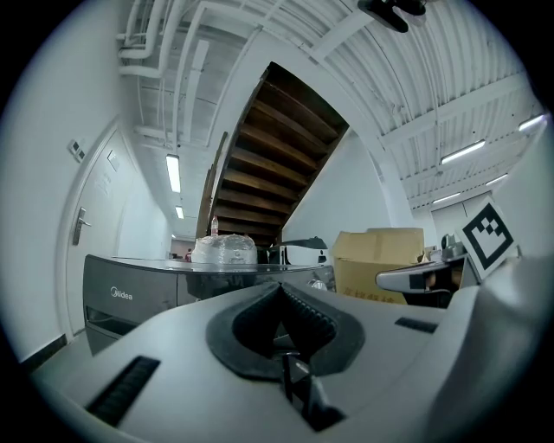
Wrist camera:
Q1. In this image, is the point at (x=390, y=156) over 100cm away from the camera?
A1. yes

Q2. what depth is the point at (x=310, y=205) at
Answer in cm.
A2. about 193.3cm

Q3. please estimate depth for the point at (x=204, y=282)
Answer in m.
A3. about 0.183m

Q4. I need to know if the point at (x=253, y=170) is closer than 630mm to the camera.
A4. no

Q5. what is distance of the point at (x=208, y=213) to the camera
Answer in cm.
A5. about 172.2cm

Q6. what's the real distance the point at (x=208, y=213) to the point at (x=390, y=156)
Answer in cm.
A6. about 305.2cm

